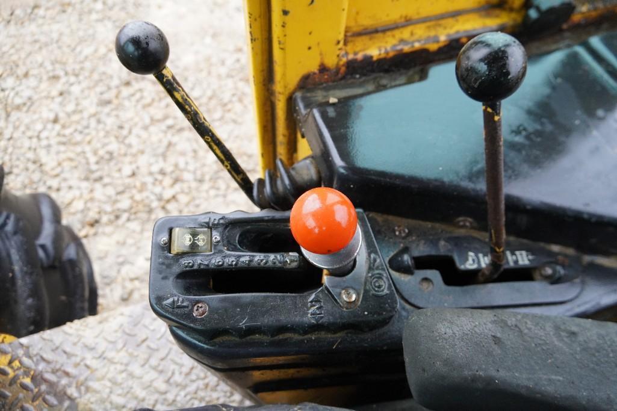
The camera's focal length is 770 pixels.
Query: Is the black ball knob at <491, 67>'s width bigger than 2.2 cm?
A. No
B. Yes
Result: B
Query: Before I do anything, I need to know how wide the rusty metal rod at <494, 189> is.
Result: 1.0 cm
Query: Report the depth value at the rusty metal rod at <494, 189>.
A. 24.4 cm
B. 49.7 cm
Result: B
